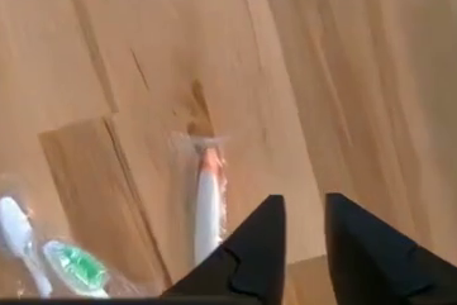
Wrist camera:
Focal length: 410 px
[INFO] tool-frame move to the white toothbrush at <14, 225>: 14 centimetres to the left, 6 centimetres down, 8 centimetres forward
